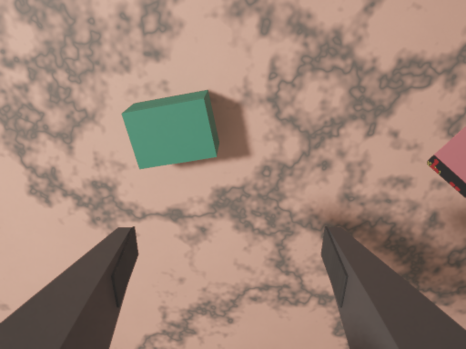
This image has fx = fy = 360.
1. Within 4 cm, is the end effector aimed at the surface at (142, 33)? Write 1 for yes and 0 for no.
0
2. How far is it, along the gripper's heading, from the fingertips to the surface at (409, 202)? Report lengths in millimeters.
105
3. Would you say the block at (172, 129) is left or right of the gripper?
left
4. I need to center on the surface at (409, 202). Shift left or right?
right
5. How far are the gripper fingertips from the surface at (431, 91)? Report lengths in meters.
0.174
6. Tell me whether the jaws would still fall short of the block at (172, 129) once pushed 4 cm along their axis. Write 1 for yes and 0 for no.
1
